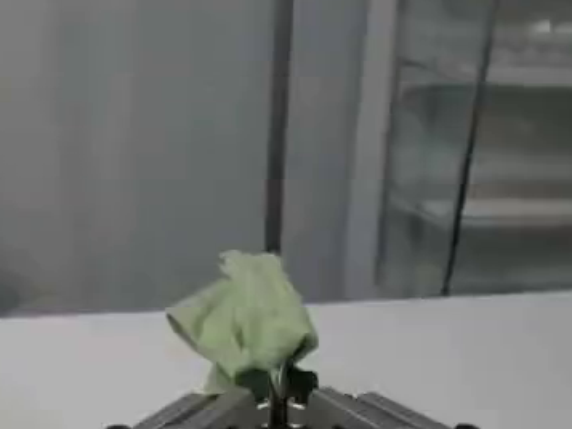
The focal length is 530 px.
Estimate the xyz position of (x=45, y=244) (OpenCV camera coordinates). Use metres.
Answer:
(-0.844, 0.103, 1.787)

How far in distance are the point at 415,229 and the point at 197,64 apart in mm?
892

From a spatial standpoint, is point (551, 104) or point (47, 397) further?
point (551, 104)

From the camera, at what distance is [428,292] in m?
1.43

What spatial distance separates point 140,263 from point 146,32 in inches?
31.03

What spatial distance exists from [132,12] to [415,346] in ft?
4.87

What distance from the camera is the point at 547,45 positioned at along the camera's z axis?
5.943 ft

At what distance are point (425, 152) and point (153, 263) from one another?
102.0cm

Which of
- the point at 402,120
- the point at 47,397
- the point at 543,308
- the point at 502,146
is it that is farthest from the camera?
the point at 502,146

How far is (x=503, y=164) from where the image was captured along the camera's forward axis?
6.136 feet

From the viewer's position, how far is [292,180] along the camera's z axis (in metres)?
1.96

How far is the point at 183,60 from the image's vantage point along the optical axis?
1.76 metres

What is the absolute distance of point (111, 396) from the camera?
478 mm

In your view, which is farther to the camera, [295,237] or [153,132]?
[295,237]

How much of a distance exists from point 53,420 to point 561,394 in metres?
0.49

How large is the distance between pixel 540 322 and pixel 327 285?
1.41m

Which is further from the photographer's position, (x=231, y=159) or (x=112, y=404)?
(x=231, y=159)

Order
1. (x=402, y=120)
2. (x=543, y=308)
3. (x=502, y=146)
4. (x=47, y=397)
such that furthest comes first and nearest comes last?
1. (x=502, y=146)
2. (x=402, y=120)
3. (x=543, y=308)
4. (x=47, y=397)

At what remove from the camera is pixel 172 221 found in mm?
1881

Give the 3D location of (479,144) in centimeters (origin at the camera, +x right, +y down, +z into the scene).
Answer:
(63.9, -22.8, 183.1)

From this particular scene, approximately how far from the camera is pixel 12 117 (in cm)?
166.7

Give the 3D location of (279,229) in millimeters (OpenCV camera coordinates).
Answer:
(-29, 59, 1986)

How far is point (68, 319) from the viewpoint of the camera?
611 mm
